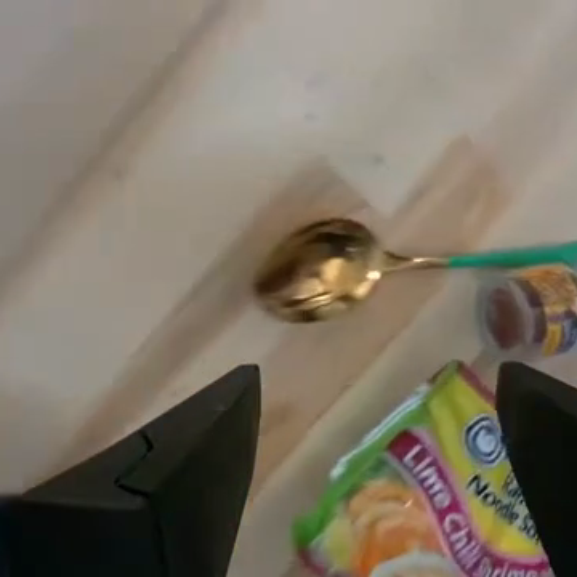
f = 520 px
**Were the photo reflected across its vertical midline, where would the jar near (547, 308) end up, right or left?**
left

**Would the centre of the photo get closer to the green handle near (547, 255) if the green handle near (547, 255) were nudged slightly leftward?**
yes

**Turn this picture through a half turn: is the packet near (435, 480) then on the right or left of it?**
left

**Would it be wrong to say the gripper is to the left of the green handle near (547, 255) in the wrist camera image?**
no

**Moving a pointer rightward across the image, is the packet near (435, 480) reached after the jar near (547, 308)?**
no

